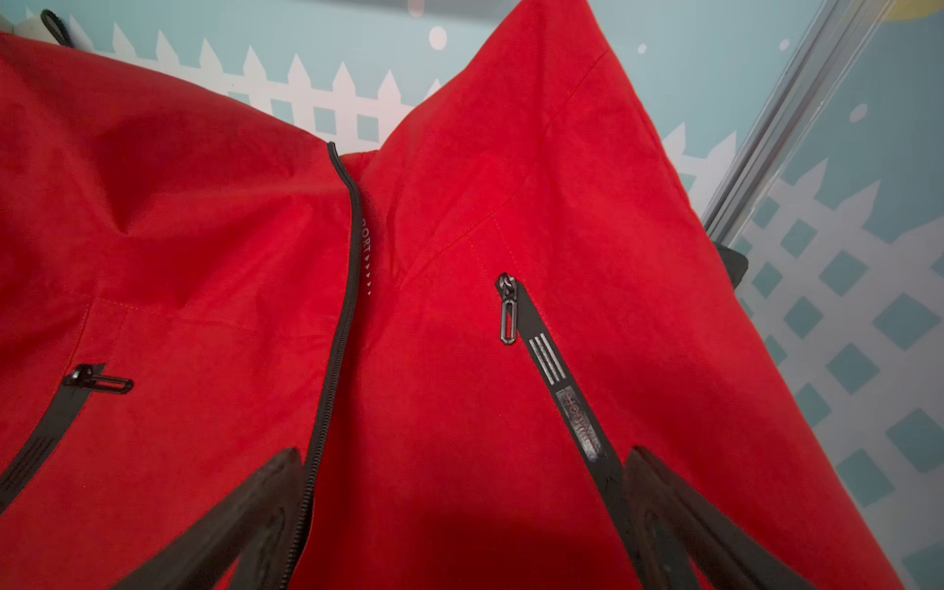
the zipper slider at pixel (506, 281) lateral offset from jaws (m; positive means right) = 0.024
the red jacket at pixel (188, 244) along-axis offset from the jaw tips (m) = 0.137
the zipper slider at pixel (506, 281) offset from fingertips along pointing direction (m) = 0.119
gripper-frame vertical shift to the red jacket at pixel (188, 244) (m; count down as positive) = -0.015
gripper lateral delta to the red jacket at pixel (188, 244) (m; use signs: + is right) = -0.180
